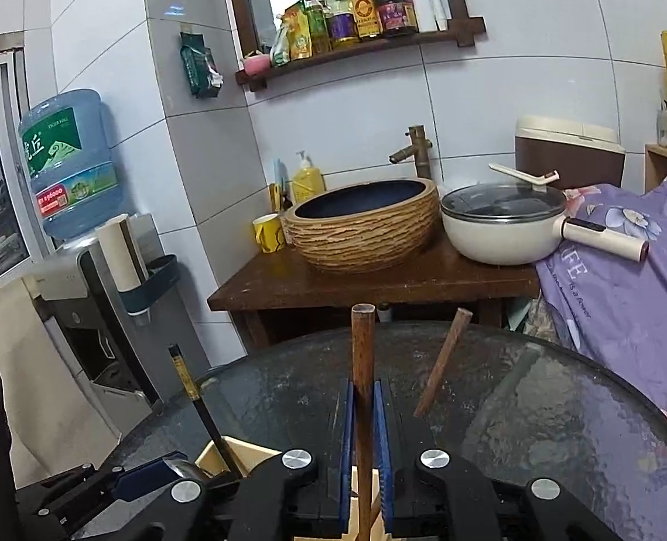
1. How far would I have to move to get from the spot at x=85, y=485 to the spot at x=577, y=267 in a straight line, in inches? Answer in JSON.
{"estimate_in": 30.4}
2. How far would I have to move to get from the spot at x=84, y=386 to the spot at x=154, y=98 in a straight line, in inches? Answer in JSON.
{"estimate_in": 35.5}
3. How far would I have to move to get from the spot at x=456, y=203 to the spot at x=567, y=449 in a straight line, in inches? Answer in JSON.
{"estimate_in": 21.5}
